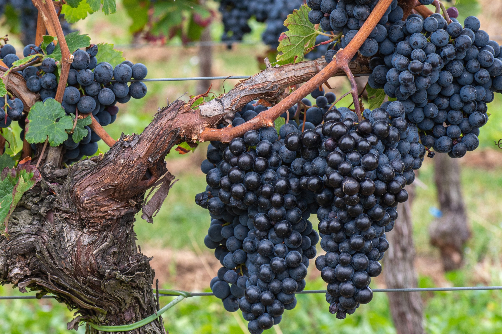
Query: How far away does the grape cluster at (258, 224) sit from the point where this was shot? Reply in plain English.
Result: Its depth is about 29.6 inches.
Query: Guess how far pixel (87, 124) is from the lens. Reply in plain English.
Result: Roughly 31.3 inches from the viewpoint.
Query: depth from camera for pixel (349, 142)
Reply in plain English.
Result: Pixel (349, 142) sits about 28.1 inches away.
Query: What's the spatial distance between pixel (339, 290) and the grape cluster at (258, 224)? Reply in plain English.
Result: Estimated: 3.0 inches.
